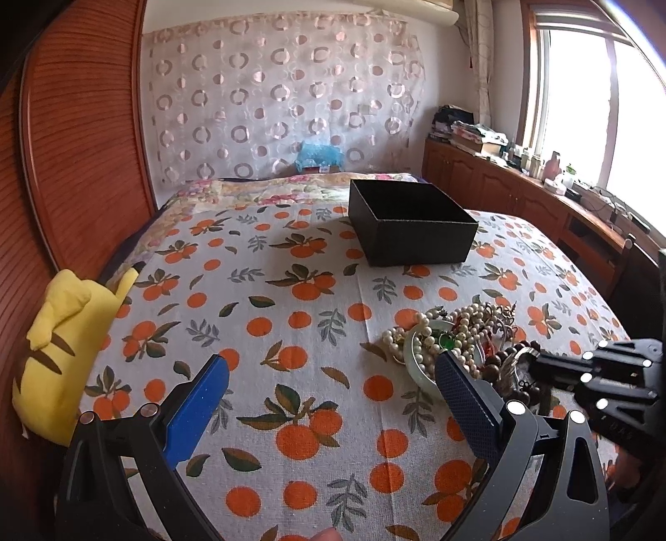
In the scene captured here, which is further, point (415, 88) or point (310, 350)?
point (415, 88)

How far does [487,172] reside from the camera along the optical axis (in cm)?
138.1

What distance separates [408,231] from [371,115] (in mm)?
2034

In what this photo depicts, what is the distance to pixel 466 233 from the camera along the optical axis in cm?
25.6

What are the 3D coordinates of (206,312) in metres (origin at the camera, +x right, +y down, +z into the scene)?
(-0.115, 0.026, 0.213)

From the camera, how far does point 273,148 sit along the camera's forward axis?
5.983ft

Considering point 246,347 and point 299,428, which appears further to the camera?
point 246,347

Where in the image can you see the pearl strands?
[458,321]

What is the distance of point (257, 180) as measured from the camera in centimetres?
133.6

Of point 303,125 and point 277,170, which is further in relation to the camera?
point 277,170

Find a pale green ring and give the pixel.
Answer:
(416, 354)

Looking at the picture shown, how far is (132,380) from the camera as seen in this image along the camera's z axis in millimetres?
150

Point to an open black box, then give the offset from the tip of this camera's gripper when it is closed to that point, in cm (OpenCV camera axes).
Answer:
[410,227], offset (7.7, -9.0, 11.2)

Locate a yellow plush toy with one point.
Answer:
(63, 333)

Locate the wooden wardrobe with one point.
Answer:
(83, 146)

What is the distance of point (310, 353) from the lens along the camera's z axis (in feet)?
0.62

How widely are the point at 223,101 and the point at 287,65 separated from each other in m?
0.56

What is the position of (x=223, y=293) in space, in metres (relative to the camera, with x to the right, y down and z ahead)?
(-0.106, 0.010, 0.233)

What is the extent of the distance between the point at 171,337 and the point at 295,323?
0.370 ft

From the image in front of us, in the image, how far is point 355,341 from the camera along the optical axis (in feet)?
0.65

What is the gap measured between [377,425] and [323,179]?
136.9 centimetres

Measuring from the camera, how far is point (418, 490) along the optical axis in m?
0.11
